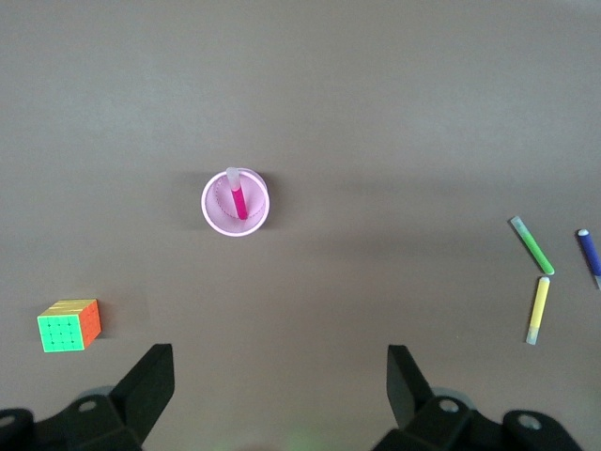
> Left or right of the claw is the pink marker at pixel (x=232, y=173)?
left
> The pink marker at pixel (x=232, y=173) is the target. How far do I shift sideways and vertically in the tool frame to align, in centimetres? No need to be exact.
left 8 cm, up 11 cm
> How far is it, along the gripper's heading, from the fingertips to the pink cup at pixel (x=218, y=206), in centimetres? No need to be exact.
41 cm
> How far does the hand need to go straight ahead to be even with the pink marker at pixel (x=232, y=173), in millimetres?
309 mm
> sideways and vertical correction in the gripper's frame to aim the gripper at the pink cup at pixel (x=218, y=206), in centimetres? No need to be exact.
left 12 cm, up 6 cm
